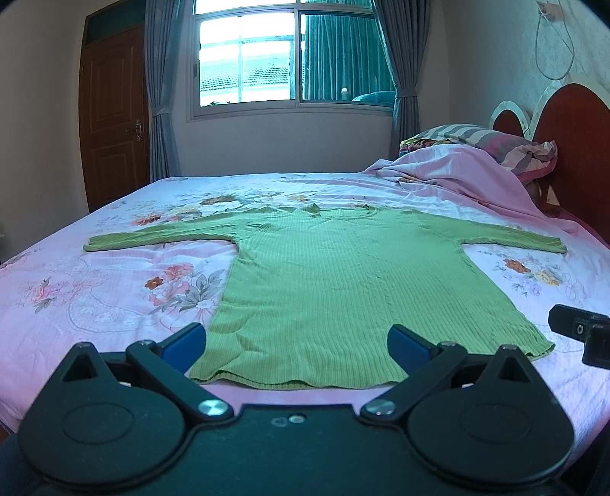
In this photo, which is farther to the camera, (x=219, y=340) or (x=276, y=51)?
(x=276, y=51)

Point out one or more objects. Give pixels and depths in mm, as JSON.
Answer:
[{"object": "pink floral sheet", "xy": [107, 290], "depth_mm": 379}, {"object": "wooden door", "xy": [111, 115], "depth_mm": 1824}, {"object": "green ribbed long-sleeved sweater", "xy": [336, 282], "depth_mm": 400}]

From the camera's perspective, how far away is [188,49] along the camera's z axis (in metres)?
1.693

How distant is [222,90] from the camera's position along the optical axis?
76.36 inches

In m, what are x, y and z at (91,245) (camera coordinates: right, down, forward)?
(-0.491, -0.032, 0.549)

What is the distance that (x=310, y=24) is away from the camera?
1.742 m

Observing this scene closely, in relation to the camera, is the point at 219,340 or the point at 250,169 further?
the point at 250,169

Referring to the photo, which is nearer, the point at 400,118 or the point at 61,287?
the point at 61,287

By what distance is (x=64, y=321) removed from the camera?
0.296 m

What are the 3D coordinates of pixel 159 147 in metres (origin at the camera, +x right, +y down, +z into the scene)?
(-1.047, -0.849, 1.853)

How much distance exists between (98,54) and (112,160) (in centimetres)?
109.1

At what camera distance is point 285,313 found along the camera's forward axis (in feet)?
1.095

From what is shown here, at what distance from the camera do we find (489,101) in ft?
4.135

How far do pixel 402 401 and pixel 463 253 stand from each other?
514 millimetres

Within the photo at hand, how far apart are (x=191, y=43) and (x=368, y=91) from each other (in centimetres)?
150.6

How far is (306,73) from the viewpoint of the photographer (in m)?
1.924

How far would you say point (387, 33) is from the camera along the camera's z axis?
1533 millimetres

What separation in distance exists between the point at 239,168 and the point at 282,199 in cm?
132.0
